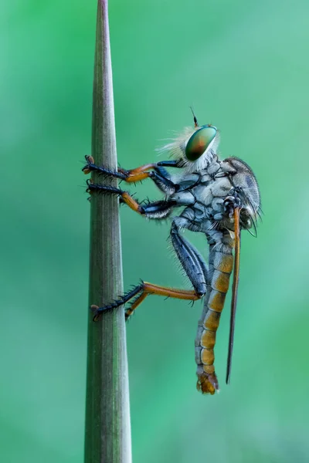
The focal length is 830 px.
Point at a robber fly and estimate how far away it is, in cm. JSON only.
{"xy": [201, 211], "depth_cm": 6.2}
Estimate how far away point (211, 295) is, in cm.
6.0
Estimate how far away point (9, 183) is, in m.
0.06
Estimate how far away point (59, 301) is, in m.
0.06
